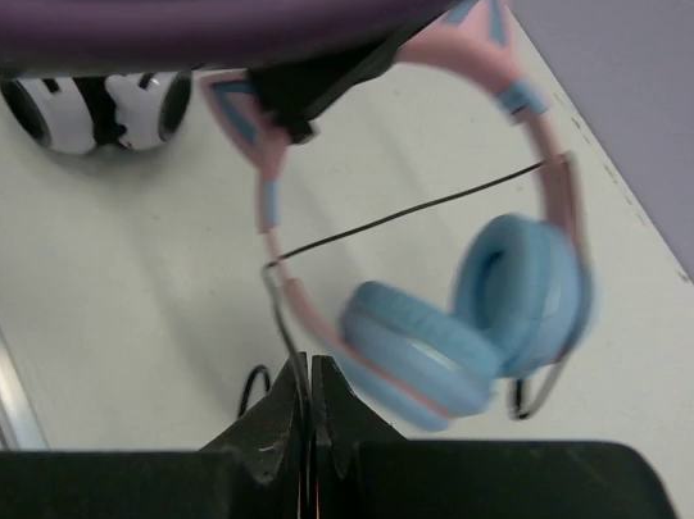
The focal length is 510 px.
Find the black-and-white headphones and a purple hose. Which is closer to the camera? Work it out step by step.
Black-and-white headphones: at (134, 110), depth ≈ 39.3 cm
Purple hose: at (54, 32), depth ≈ 10.3 cm
Compare the depths: 10.3 < 39.3
Closer: purple hose
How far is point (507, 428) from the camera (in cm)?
48.0
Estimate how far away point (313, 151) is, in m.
0.519
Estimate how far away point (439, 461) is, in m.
0.034
